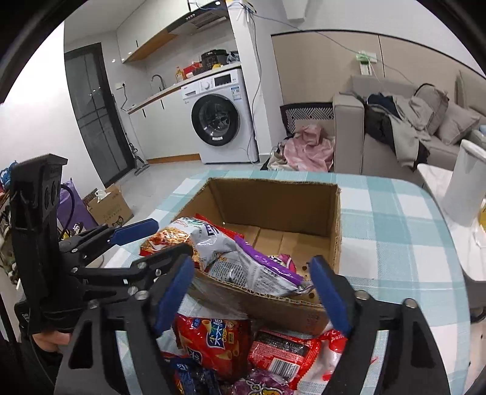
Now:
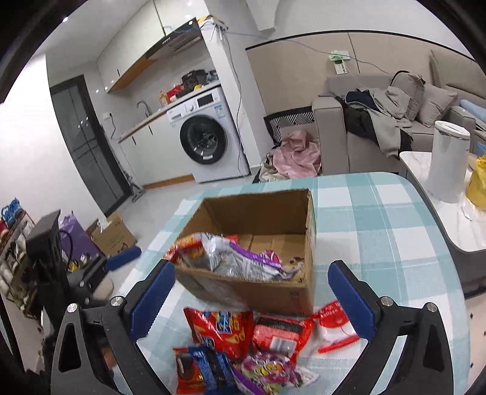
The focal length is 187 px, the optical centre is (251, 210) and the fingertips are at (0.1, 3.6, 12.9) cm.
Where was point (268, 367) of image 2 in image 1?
[264, 392]
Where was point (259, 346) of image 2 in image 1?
[255, 365]
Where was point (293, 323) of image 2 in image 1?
[298, 343]
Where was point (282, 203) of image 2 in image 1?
[302, 196]
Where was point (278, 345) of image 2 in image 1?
[278, 368]
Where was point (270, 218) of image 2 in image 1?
[285, 212]
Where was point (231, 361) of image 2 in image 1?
[220, 380]
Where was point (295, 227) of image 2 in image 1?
[312, 227]
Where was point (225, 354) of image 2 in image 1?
[214, 371]
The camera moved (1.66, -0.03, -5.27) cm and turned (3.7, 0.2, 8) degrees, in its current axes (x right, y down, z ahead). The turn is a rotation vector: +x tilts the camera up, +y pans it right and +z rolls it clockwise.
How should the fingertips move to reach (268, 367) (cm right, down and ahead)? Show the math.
Match in image 1: (264, 392)
Lens distortion: too large to triangulate
Depth by eye ≈ 14.8 cm
Right of the camera ≈ 1.8 cm
Down from the camera ≈ 16.9 cm
Offset = (right, down, depth) − fingertips = (1.8, 16.9, 14.8) − (0.1, 3.6, 12.9) = (1.7, 13.3, 1.9) cm
Between the fingers? no
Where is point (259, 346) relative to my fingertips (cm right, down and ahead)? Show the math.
Match in image 1: (255, 365)
Lens distortion: too large to triangulate
Depth by eye ≈ 18.2 cm
Right of the camera ≈ 1.0 cm
Down from the camera ≈ 16.4 cm
Offset = (right, down, depth) − fingertips = (1.0, 16.4, 18.2) − (0.1, 3.6, 12.9) = (0.9, 12.8, 5.3) cm
Between the fingers? no
